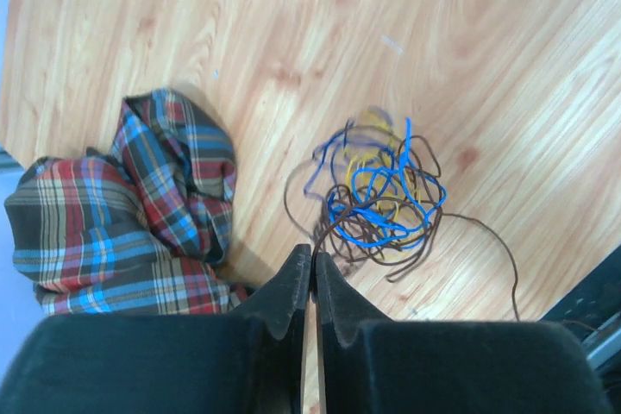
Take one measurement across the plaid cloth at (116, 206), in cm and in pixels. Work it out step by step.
Actual size ≈ 20.6 cm
Endpoints: (8, 215), (232, 197)
Size in the image = √((232 − 8)² + (215 − 197)²) = 225 px
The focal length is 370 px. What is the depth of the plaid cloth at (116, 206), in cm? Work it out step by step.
Depth = focal length × actual size / size in the image = 370 × 20.6 / 225 = 33.9 cm
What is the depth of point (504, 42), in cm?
25.5
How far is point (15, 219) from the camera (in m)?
0.343
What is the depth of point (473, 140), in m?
0.276
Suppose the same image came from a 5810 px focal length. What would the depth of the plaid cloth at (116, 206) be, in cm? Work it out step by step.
Depth = focal length × actual size / size in the image = 5810 × 20.6 / 225 = 531.9 cm
